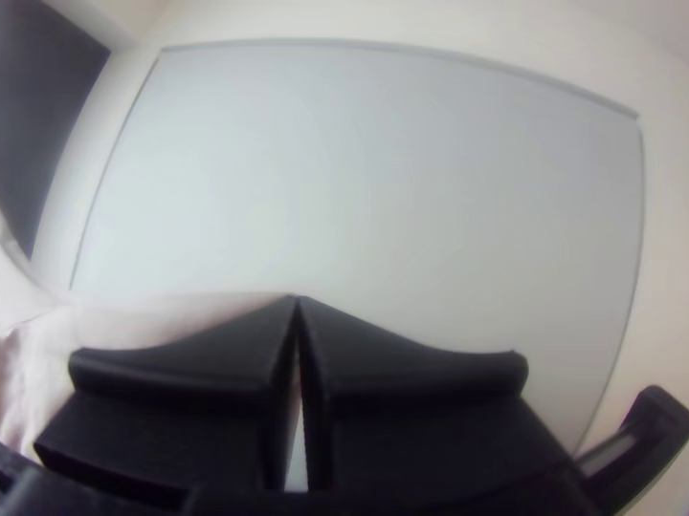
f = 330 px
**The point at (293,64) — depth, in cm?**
The estimated depth of the point at (293,64) from the camera is 89.4 cm.

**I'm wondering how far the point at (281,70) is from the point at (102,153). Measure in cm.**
The point at (102,153) and the point at (281,70) sit about 90.6 cm from each other.

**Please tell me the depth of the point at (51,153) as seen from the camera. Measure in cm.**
The point at (51,153) has a depth from the camera of 115.6 cm.

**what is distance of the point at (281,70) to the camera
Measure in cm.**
The distance between the lens and the point at (281,70) is 90.3 cm.

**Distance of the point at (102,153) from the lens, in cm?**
The distance from the camera to the point at (102,153) is 110.5 cm.

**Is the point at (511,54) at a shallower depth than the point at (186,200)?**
yes

